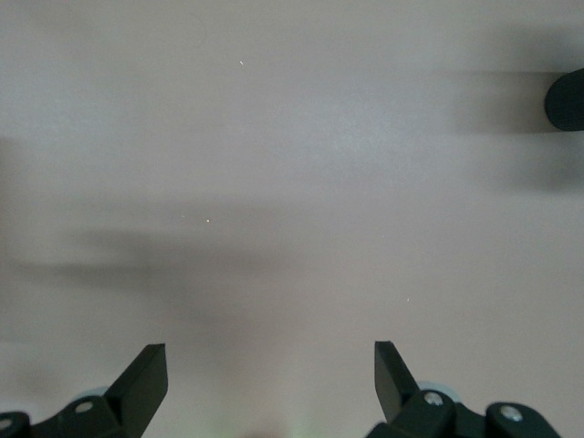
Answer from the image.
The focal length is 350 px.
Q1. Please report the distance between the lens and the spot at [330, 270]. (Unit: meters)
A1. ~0.640 meters.

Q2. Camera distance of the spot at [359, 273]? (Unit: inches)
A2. ~25.2 inches.

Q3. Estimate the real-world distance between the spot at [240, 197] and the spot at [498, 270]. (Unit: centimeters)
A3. ~48.2 centimeters.

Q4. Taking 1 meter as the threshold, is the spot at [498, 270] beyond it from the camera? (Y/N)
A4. N.

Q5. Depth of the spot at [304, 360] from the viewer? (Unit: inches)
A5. ~26.4 inches.

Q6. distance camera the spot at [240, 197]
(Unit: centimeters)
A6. ~62.2 centimeters.

